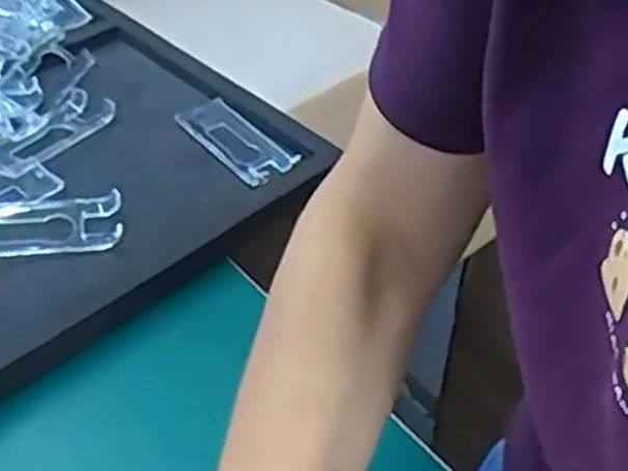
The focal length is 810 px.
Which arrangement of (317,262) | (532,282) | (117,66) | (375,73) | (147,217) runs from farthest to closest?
(117,66), (147,217), (317,262), (375,73), (532,282)

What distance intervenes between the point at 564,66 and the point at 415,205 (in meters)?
0.10

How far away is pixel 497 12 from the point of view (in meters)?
0.23

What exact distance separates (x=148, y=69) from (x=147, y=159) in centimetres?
12.6

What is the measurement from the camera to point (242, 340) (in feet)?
1.68

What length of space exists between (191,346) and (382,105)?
0.27 meters

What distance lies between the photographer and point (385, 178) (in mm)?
298

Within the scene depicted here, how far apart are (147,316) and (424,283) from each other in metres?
0.25

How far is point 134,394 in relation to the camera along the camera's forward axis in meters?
0.49

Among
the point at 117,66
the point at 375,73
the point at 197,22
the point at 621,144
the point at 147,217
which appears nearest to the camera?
the point at 621,144

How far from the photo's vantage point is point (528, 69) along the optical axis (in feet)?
0.76

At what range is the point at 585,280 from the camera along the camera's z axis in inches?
9.34

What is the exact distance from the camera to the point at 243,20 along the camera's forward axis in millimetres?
1118

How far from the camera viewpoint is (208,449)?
1.518 feet

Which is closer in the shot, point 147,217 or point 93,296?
point 93,296

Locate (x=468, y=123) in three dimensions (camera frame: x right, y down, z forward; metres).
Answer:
(0.051, -0.037, 0.269)

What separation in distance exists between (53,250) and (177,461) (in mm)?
177

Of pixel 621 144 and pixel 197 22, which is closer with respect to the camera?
pixel 621 144

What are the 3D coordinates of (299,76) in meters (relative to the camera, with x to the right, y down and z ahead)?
(-0.020, -0.215, 1.105)

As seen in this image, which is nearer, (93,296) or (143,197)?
(93,296)

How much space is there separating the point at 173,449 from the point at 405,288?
20.3cm

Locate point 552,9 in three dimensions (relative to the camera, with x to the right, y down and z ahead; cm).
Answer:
(6.4, -6.1, 21.7)

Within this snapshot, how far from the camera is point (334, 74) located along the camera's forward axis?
1.12 metres
